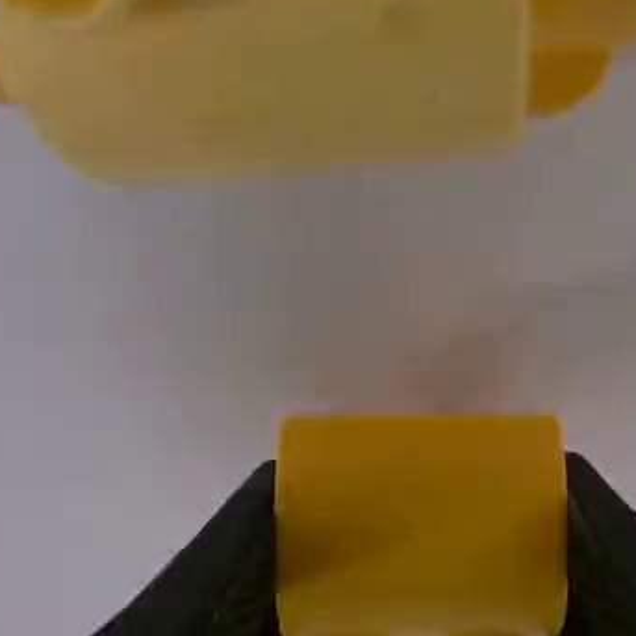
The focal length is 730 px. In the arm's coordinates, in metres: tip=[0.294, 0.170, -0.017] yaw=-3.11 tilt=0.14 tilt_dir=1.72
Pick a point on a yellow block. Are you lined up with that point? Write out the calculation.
Yellow block: pixel (421, 492)
Where the gripper would land: (426, 497)
Error right in the image ≈ -0.001 m
Error up in the image ≈ 0.015 m
Image right, in the arm's axes = (cos(yaw), sin(yaw)) = (cos(-3.11), sin(-3.11)) = (-1.000, -0.032)
Image up, in the arm's axes = (-sin(yaw), cos(yaw)) = (0.032, -1.000)
Move = error right * image right + error up * image up = -0.001 * (-1.000, -0.032) + 0.015 * (0.032, -1.000) = (0.001, -0.015) m
Goal = tip + move = (0.294, 0.170) + (0.001, -0.015) = (0.295, 0.155) m
Distance to move = sqrt(0.001^2 + (-0.015)^2) = 0.015 m
Lined up (within 0.02 m)? 0.015 < 0.02, so yes
